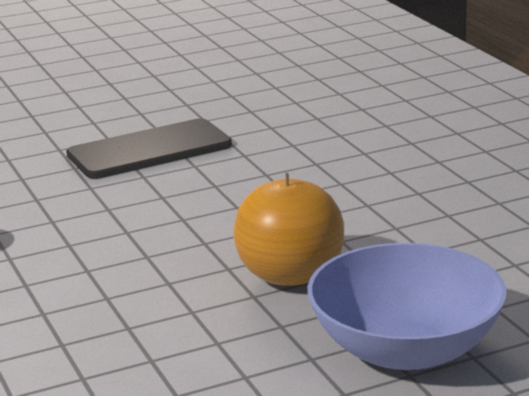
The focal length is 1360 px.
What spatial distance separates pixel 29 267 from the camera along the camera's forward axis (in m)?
1.072

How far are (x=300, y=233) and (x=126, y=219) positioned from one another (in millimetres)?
214

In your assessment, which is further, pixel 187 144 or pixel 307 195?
pixel 187 144

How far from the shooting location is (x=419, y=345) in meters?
0.868

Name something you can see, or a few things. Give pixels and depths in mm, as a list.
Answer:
- phone [148,148]: 1261 mm

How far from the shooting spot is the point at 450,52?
4.897ft

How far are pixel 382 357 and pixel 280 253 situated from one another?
13.7cm

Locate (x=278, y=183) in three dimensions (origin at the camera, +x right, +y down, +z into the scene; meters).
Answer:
(0.010, -0.011, 1.014)

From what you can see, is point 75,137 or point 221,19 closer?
point 75,137

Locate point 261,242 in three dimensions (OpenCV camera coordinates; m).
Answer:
(-0.002, 0.032, 0.990)

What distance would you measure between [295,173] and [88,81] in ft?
1.110

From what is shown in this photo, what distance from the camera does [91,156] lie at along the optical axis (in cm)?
124.8

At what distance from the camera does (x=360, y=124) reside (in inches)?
51.70

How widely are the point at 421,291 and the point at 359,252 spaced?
0.053 metres

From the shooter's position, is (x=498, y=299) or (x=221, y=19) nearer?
(x=498, y=299)

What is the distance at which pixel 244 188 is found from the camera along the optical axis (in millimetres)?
1191

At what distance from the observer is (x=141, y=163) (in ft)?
4.051

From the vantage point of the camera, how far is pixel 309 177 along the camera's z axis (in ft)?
3.958
